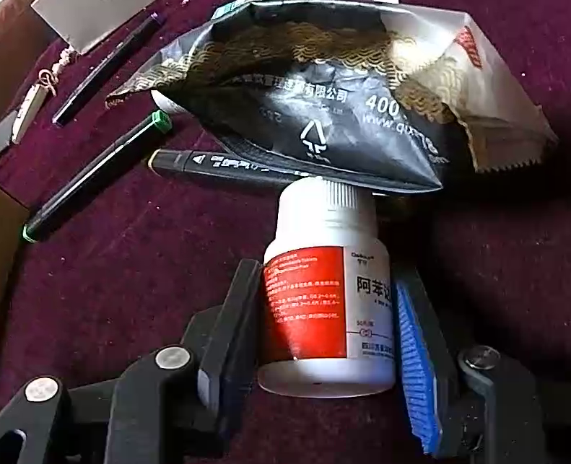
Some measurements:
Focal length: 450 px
Tell me how far into the scene the spot at (354, 260) sits, measured from the camera. (in cm) Format: JSON
Answer:
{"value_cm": 10.2}
Estimate depth: the black snack bag at (316, 93). (in cm) Format: JSON
Answer:
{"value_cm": 9.9}
which is deeper the spot at (510, 265) or the spot at (154, 296)
Format: JSON
Answer:
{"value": "spot at (154, 296)"}
Distance between the small white bottle at (328, 304) and the black snack bag at (316, 93) please
(in cm) Format: JSON
Answer:
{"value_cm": 4.8}
Which is nearer to the camera, would you say: the spot at (122, 269) or the small white bottle at (328, 304)? Format: JSON
Answer:
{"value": "small white bottle at (328, 304)"}
